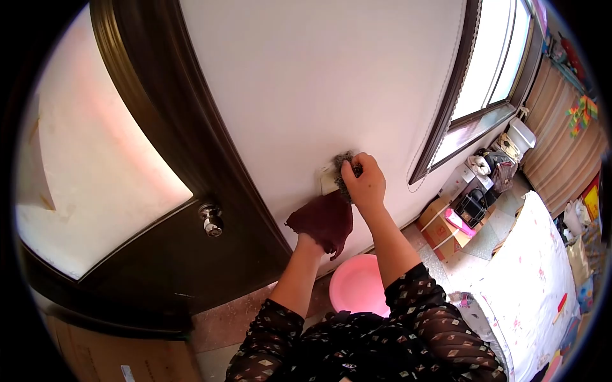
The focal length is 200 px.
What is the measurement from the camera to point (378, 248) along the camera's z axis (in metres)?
0.309

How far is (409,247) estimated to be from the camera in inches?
11.59

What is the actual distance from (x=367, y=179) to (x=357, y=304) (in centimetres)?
78.5

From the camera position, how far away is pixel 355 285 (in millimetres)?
868

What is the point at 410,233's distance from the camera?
134.1cm

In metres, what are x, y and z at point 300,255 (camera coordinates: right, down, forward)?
(-0.029, 0.104, 0.348)

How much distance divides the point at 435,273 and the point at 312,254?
1.241 m

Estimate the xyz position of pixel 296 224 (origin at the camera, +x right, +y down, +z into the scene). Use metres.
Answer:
(-0.037, 0.049, 0.368)

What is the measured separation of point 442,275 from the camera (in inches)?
44.21

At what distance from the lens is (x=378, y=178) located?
323mm

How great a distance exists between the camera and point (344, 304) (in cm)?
83.4

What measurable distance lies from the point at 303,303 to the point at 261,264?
803 mm

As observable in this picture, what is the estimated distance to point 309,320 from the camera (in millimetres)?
1088

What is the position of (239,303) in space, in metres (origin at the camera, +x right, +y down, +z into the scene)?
(-0.527, 0.721, 1.137)

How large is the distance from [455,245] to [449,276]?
319 millimetres

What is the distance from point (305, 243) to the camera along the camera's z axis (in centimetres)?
35.5
